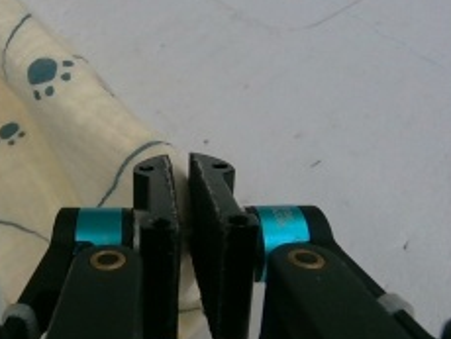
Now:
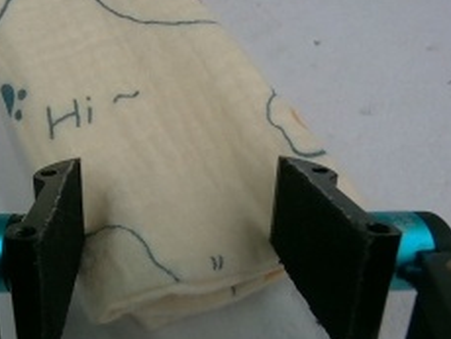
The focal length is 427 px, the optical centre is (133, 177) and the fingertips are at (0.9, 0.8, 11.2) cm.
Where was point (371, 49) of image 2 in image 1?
[249, 143]
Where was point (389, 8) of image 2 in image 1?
[264, 102]
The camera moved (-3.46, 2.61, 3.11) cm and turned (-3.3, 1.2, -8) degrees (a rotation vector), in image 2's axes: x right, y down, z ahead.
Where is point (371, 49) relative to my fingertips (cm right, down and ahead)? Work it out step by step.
Match in image 1: (249, 143)
Lens distortion: small
Without the rotation = (249, 143) rotated by (3.3, -1.2, 8) degrees = (245, 134)
Shift in x = 245 − 371 = -126 px
Pixels from centre = 245 − 133 = 112 px
Depth = (focal length × move right − pixels from centre × move ahead) / shift = (427 × (-3.46) − 112 × 3.11) / (-126) = (-1477.42 − 348.32) / (-126) = -1825.74 / (-126) = 14.5 cm
Right of the camera = (x − centre x) × depth / focal length = (371 − 133) × 14.5 / 427 = 8.1 cm
Down from the camera = (y − centre y) × depth / focal length = (49 − 177) × 14.5 / 427 = -4.3 cm
Offset = (right, down, depth) − fingertips = (8.1, -4.3, 14.5) − (0.9, 0.8, 11.2) = (7.2, -5.1, 3.3) cm
Between the fingers? no
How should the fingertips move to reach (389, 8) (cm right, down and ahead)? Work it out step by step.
Match in image 1: (264, 102)
Lens distortion: small
Without the rotation = (264, 102) rotated by (3.3, -1.2, 8) degrees = (267, 96)
Shift in x = 267 − 389 = -122 px
Pixels from centre = 267 − 133 = 134 px
Depth = (focal length × move right − pixels from centre × move ahead) / shift = (427 × (-3.46) − 134 × 3.11) / (-122) = (-1477.42 − 416.74) / (-122) = -1894.16 / (-122) = 15.5 cm
Right of the camera = (x − centre x) × depth / focal length = (389 − 133) × 15.5 / 427 = 9.3 cm
Down from the camera = (y − centre y) × depth / focal length = (8 − 177) × 15.5 / 427 = -6.1 cm
Offset = (right, down, depth) − fingertips = (9.3, -6.1, 15.5) − (0.9, 0.8, 11.2) = (8.4, -6.9, 4.3) cm
Between the fingers? no
